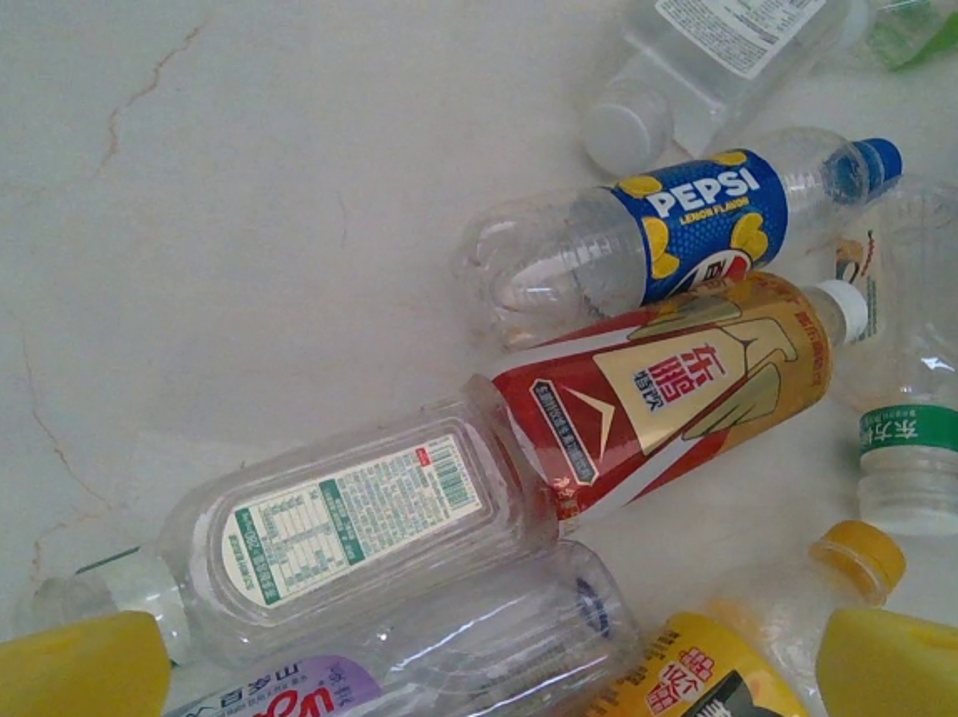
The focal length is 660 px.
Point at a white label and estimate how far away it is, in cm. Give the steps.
Location: (304, 534)
Edges: (225, 569), (465, 467)
Size in the image = sqrt((465 - 225)^2 + (569 - 467)^2) = 261 px
Real size: about 7.6 cm
Distance = focal length * real size / size in the image = 660 * 7.6 / 261 = 19.2 cm
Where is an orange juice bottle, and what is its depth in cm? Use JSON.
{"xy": [720, 716], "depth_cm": 20.1}
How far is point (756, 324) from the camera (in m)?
0.245
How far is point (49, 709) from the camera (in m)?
0.071
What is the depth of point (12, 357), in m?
0.250
